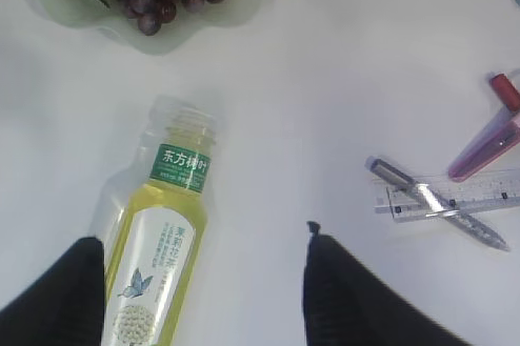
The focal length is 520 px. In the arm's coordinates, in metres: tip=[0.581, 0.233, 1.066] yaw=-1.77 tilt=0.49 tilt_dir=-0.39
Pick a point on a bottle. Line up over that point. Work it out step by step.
Bottle: pixel (155, 251)
Spot straight below the gripper: (164, 223)
Offset right in the image ≈ -0.006 m
Offset up in the image ≈ -0.020 m
Image right, in the arm's axes = (cos(yaw), sin(yaw)) = (cos(-1.77), sin(-1.77)) = (-0.198, -0.980)
Image up, in the arm's axes = (-sin(yaw), cos(yaw)) = (0.980, -0.198)
Move = offset right · image right + offset up · image up = -0.006 · (-0.198, -0.980) + (-0.020) · (0.980, -0.198) = (-0.018, 0.010) m
Goal = tip + move = (0.581, 0.233) + (-0.018, 0.010) = (0.563, 0.243) m
Distance to move = √((-0.018)² + 0.010²) = 0.021 m
Lined up before moving (within 0.02 m)? 0.021 ≥ 0.02, so no
